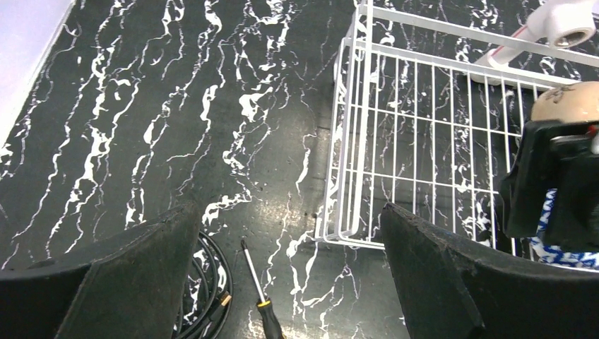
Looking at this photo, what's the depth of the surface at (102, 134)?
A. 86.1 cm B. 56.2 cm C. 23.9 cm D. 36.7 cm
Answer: D
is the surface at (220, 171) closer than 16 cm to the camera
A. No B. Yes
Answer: A
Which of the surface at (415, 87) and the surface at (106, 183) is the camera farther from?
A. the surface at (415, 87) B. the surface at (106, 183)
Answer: A
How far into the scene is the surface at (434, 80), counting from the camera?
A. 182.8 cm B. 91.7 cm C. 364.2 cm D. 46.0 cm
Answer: D
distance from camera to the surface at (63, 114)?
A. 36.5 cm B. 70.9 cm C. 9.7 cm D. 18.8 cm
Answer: A
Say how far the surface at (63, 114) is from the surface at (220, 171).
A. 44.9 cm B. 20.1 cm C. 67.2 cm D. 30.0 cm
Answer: B
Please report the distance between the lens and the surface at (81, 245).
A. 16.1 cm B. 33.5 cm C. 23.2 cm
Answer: B
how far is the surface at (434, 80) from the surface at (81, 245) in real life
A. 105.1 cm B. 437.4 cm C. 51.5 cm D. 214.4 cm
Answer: C
